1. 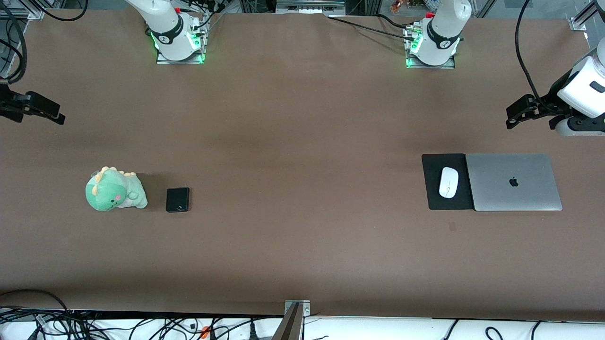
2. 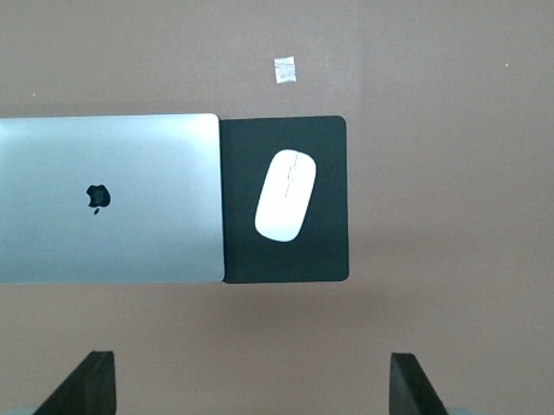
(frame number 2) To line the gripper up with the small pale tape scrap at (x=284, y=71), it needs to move 0.01 metres to the right.
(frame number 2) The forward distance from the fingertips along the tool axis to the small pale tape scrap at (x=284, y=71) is 0.41 metres.
